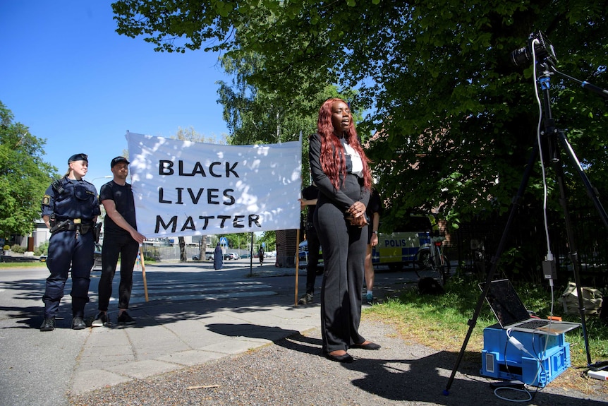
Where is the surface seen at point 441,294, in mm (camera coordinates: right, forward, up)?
(2286, 7078, -1508)

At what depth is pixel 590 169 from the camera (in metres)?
6.38

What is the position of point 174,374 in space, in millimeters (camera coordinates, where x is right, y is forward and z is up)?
(-930, 3068, -1232)

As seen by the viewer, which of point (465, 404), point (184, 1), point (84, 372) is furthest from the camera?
point (184, 1)

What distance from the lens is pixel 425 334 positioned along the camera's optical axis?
4.42 meters

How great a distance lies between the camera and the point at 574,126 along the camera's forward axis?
21.8 feet

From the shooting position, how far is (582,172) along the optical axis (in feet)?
8.61

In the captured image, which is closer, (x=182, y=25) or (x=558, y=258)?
(x=558, y=258)

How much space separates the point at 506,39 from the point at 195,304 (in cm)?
670

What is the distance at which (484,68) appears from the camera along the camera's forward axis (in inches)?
310

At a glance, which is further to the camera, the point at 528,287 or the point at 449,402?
the point at 528,287

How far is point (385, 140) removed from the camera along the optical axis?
27.2ft

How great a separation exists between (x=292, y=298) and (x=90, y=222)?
12.4 feet

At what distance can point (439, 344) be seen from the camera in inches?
158

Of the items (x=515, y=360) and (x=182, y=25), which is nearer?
(x=515, y=360)

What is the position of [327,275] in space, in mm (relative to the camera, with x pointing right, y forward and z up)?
(200, 3621, -616)

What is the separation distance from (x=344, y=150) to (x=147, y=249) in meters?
52.9

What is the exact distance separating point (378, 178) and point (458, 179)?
179 cm

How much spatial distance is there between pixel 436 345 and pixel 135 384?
103 inches

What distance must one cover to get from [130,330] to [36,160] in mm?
46243

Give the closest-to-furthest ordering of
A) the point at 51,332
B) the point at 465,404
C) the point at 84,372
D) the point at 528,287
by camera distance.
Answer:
the point at 465,404 → the point at 84,372 → the point at 51,332 → the point at 528,287

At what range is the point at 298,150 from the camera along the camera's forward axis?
6.29m

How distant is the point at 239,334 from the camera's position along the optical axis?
14.5 feet
